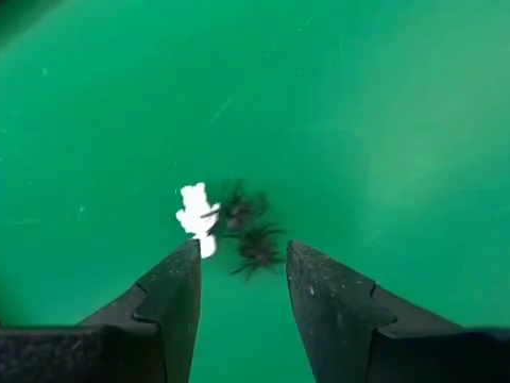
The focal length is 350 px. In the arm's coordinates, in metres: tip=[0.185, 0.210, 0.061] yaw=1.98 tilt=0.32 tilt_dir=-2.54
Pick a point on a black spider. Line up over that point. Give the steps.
Black spider: at (258, 251)
Where the gripper would land: (241, 227)
Error right in the image ≈ 0.009 m
Error up in the image ≈ -0.012 m
Image right, in the arm's axes = (cos(yaw), sin(yaw)) = (cos(1.98), sin(1.98)) = (-0.398, 0.917)
Image up, in the arm's axes = (-sin(yaw), cos(yaw)) = (-0.917, -0.398)
Move = error right * image right + error up * image up = 0.009 * (-0.398, 0.917) + (-0.012) * (-0.917, -0.398) = (0.007, 0.013) m
Goal = tip + move = (0.185, 0.210) + (0.007, 0.013) = (0.192, 0.223) m
Distance to move = sqrt(0.007^2 + 0.013^2) = 0.015 m
Already lined up (within 0.02 m)? 0.015 < 0.02, so yes
